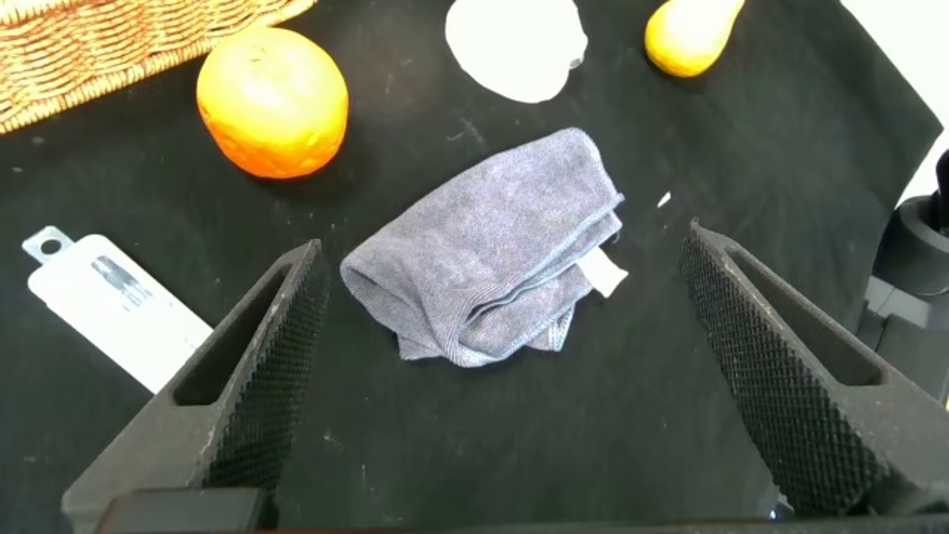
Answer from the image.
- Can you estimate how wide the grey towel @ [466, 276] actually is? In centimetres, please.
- I'd say 12.0 centimetres.
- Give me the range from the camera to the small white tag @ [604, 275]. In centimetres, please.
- Roughly 30.4 centimetres.
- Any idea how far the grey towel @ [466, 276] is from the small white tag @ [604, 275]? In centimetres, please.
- It's about 10.0 centimetres.
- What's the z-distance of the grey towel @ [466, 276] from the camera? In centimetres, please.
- Close to 25.6 centimetres.
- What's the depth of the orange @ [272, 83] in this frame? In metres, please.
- The camera is 0.214 metres from the orange @ [272, 83].
